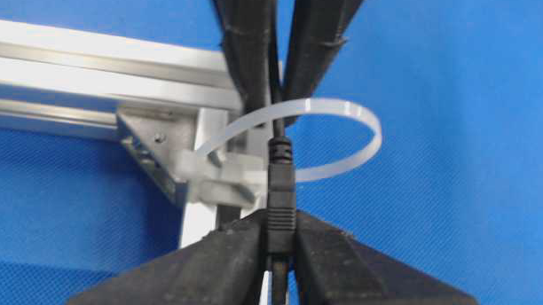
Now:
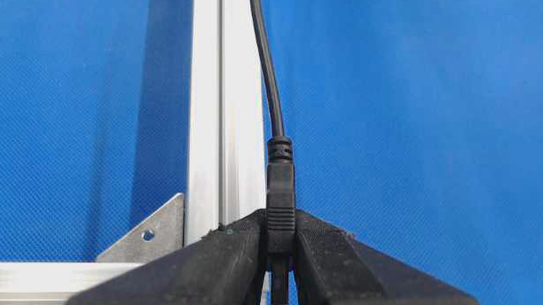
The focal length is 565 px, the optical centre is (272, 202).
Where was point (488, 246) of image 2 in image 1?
out of view
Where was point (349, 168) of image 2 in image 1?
out of view
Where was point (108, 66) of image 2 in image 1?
out of view
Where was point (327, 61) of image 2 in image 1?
out of view
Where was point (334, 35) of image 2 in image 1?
out of view
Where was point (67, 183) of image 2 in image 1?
out of view
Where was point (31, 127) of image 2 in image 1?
out of view
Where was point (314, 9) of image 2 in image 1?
out of view
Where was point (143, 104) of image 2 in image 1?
out of view
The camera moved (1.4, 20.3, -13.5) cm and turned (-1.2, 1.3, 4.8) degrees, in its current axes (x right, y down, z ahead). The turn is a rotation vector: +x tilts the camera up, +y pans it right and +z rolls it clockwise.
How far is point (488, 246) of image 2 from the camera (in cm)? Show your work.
Match in image 1: out of view, so can't triangulate
Depth: about 24.8 cm
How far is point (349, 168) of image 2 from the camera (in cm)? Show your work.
Match in image 1: out of view, so can't triangulate
Depth: about 25.8 cm
